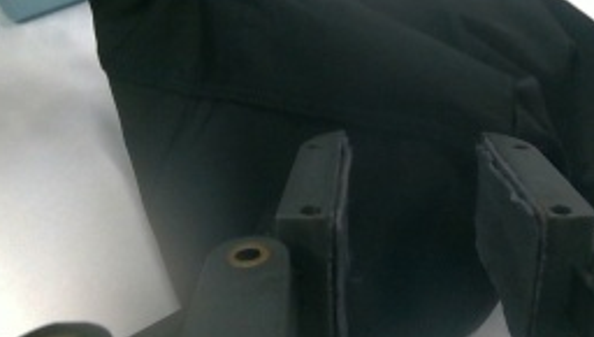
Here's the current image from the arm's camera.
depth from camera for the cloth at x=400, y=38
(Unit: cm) I'd estimate 17.8 cm.
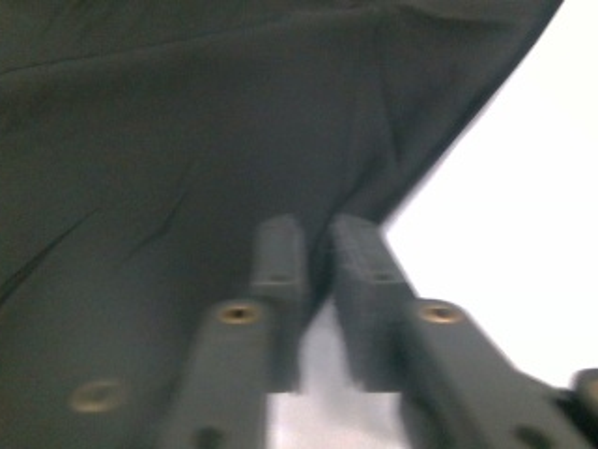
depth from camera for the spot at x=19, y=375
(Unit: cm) I'd estimate 11.1 cm.
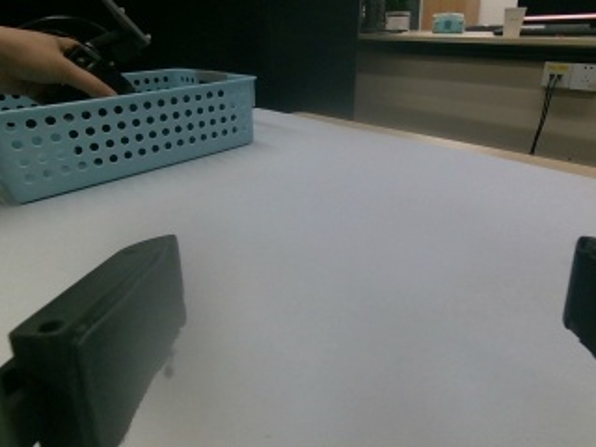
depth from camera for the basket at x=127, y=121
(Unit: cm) I'd estimate 42.7 cm.
